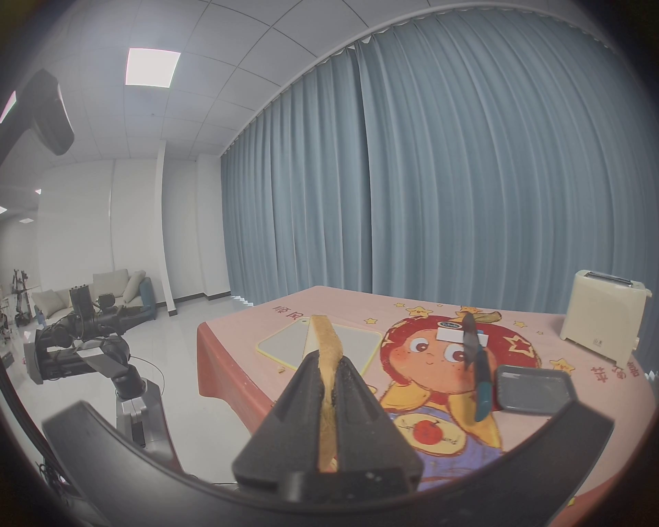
How far apart, point to point, are pixel (460, 199) and pixel (395, 109) in centimetres?
73.3 centimeters
Camera distance of pixel (395, 109) in centimetres?
91.5 centimeters
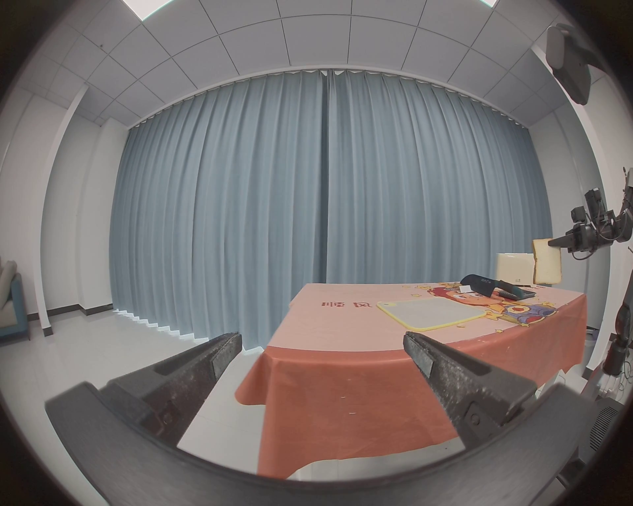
How far apart, point to point, are pixel (188, 325) and pixel (285, 292) in centimetres?
109.5 centimeters
Camera distance of pixel (188, 325) in centimetres?
136.5 centimeters
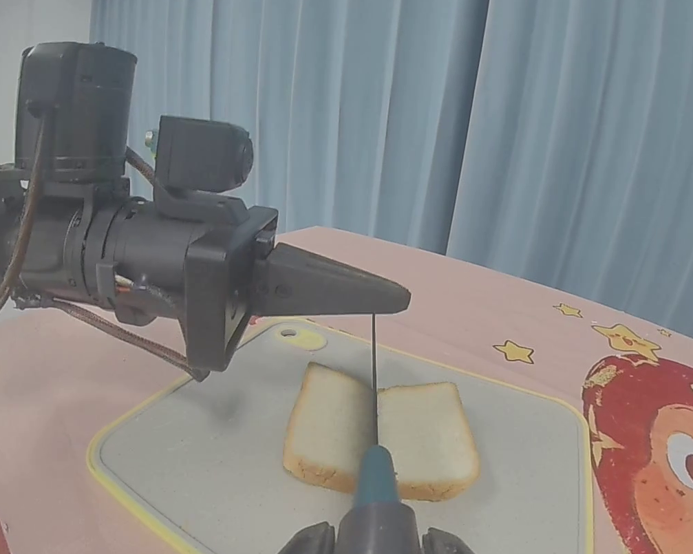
How far apart, point to point, are pixel (164, 246) and pixel (355, 407) in centimetres?
12.3 centimeters
Camera distance of pixel (164, 246) in centimetres?
14.8 centimeters
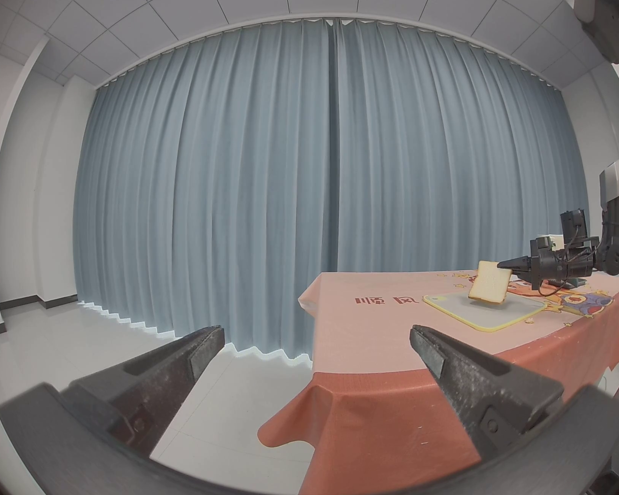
How far apart, point to point, are pixel (357, 186) and pixel (229, 403) in centimetres?
146.3 centimeters
Camera distance of pixel (143, 349) in centimetres?
110.6 centimeters
